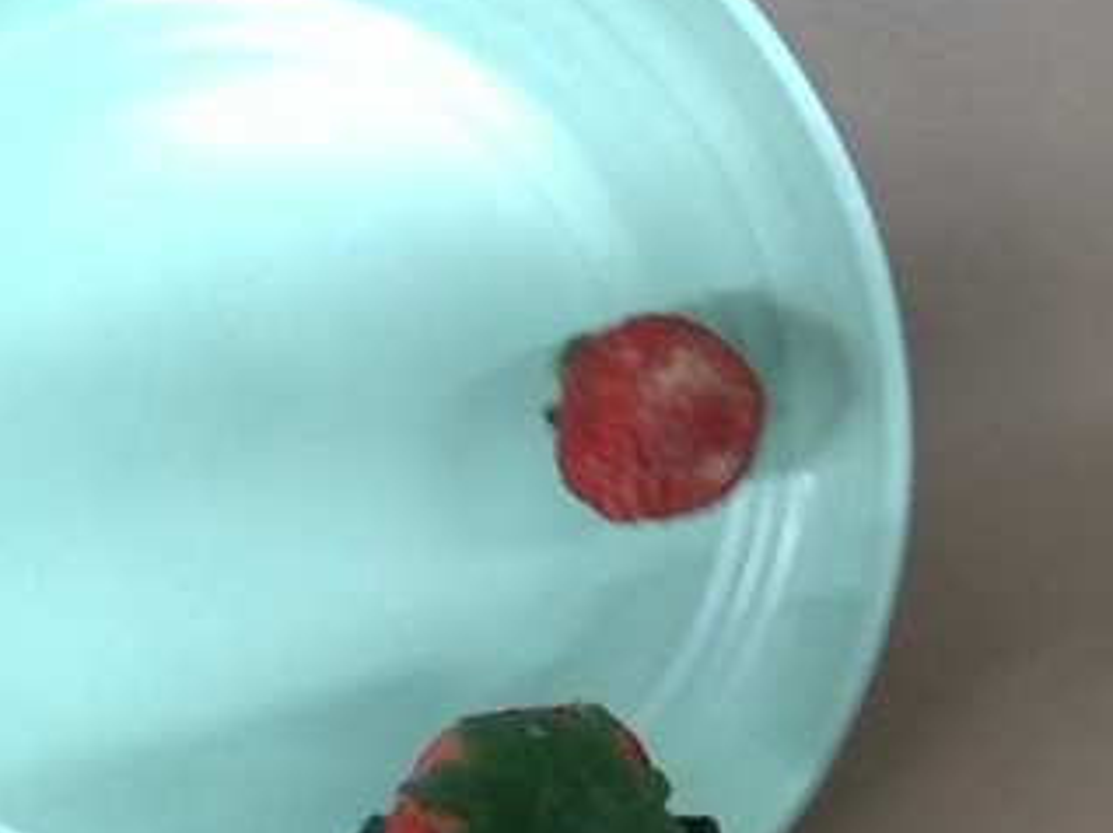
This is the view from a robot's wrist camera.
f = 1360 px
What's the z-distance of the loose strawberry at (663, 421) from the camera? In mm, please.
183 millimetres
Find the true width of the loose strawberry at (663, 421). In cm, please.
3.0 centimetres
